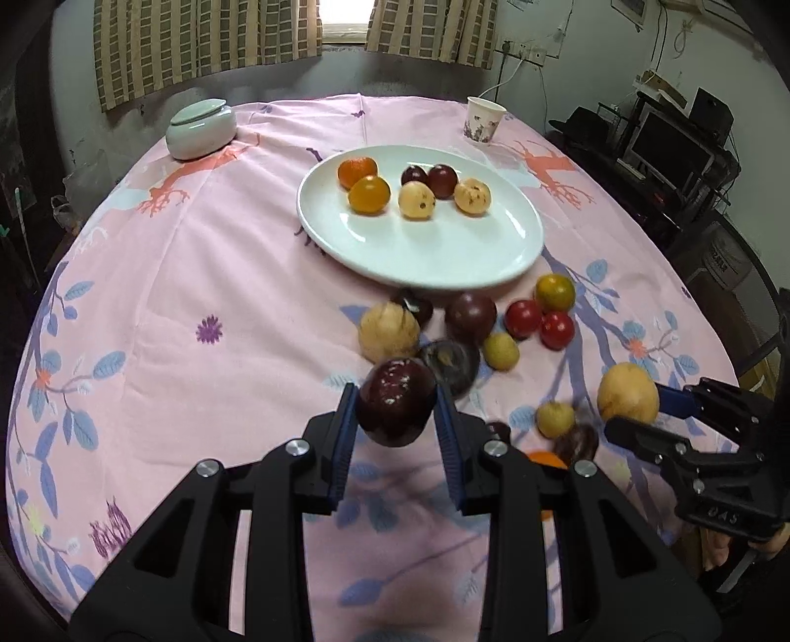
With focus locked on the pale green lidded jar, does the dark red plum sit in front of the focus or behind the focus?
In front of the focus.
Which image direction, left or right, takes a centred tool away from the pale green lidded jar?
Right.
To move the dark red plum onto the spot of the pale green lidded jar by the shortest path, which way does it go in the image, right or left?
Left.
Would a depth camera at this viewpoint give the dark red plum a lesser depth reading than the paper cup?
Yes.
